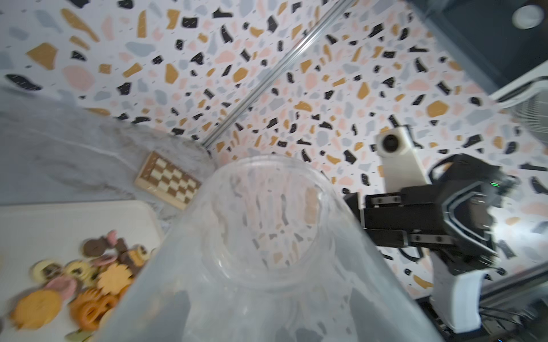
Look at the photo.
lens-to-pixel (89, 287) distance	0.288 m
pixel (46, 161) distance from viewpoint	0.344 m
viewer distance to pixel (473, 300)	0.327 m
depth at pixel (134, 240)	0.385 m
